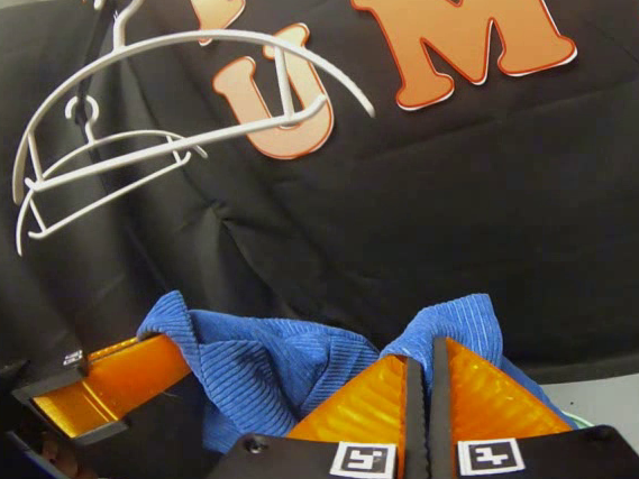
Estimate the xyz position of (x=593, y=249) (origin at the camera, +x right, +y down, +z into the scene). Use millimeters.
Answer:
(590, 47, 628)

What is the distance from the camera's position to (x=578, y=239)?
2.073 ft

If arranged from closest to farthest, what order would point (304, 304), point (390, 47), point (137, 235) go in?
point (390, 47)
point (137, 235)
point (304, 304)

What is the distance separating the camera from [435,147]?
670mm

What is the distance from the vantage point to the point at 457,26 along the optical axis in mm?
511

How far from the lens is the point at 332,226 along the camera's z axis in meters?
0.906

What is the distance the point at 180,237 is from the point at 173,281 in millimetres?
162

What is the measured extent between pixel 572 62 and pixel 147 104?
110.1 centimetres

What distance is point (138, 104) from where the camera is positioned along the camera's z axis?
0.923 metres

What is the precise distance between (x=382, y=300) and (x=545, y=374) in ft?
2.182

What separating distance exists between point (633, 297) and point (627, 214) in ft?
0.962

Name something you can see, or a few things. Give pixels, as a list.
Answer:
- blue garment (259, 359)

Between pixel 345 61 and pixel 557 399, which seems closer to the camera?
pixel 345 61

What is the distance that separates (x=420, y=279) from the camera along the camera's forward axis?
2.899 ft

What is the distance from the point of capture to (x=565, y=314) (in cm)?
76.8

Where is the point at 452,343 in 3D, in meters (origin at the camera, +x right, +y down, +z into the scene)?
(0.050, 0.050, 0.134)

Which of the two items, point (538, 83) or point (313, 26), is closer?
point (538, 83)

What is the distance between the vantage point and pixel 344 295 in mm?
1041
